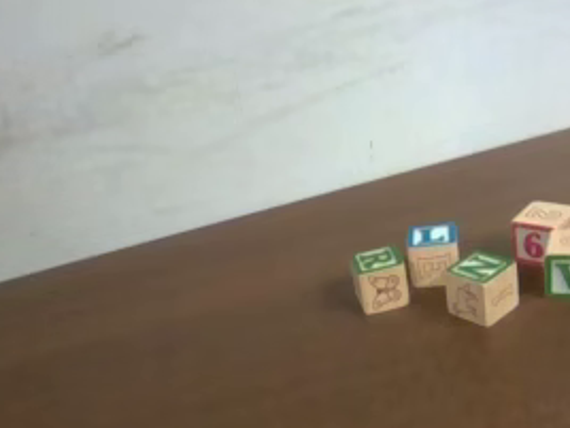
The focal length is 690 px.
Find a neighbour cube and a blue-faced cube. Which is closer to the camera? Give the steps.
Neighbour cube: at (481, 277), depth ~ 39.3 cm
Blue-faced cube: at (434, 239), depth ~ 44.2 cm
Depths: 39.3 < 44.2
Closer: neighbour cube
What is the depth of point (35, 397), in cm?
45.9
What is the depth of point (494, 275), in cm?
39.2
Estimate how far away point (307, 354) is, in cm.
42.3
